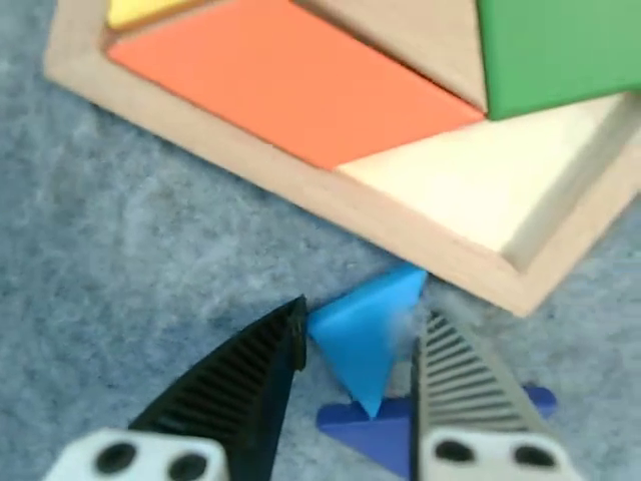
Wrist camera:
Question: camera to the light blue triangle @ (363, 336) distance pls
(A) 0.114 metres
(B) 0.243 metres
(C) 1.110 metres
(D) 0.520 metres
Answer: A

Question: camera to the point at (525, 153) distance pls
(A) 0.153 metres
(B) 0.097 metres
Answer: B

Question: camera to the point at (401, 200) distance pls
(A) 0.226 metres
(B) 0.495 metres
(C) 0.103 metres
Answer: C

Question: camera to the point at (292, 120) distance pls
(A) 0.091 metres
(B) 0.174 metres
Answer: A

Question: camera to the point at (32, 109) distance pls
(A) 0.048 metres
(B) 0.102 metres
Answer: B

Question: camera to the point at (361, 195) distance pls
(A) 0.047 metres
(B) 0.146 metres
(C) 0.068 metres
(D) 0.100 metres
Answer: D

